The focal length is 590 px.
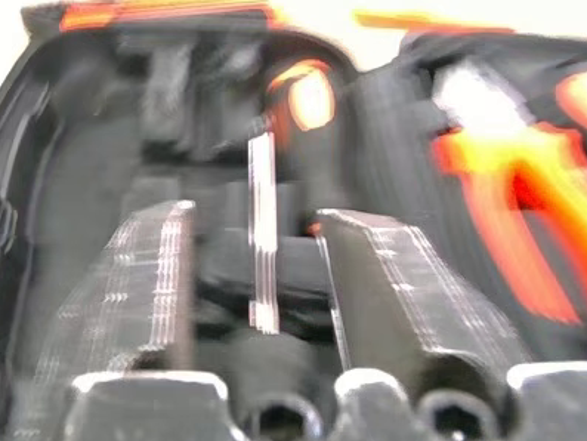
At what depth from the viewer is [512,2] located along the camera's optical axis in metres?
0.365

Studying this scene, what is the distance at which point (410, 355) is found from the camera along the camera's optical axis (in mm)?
70

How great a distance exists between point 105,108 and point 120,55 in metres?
0.026

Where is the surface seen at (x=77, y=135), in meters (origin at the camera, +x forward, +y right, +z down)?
(0.224, -0.086, -0.034)

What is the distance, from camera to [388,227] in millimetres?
88

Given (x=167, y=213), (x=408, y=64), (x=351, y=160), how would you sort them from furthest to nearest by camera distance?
(x=408, y=64) → (x=351, y=160) → (x=167, y=213)

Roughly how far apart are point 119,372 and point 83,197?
6.00 inches

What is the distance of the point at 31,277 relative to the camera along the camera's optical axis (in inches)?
7.07

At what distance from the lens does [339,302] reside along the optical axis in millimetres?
101

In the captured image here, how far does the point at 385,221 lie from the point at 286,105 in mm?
141

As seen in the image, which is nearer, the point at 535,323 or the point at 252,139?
the point at 535,323

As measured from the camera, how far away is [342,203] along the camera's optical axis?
0.648 feet

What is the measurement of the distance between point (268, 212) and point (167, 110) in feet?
0.206

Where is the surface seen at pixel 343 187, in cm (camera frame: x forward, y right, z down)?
(20.3, 1.7, -1.2)

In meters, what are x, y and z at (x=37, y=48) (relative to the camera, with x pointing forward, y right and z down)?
(0.223, -0.103, -0.070)

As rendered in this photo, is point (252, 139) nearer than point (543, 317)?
No

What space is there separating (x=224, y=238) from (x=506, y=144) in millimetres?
111

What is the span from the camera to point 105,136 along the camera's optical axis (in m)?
0.225

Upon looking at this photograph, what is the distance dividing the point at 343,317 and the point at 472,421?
3.4 cm

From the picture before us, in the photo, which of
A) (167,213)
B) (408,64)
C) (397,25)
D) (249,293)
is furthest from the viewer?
(397,25)

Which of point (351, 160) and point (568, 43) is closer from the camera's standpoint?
point (351, 160)

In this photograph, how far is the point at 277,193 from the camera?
0.656 ft

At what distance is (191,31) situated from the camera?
24.7 cm
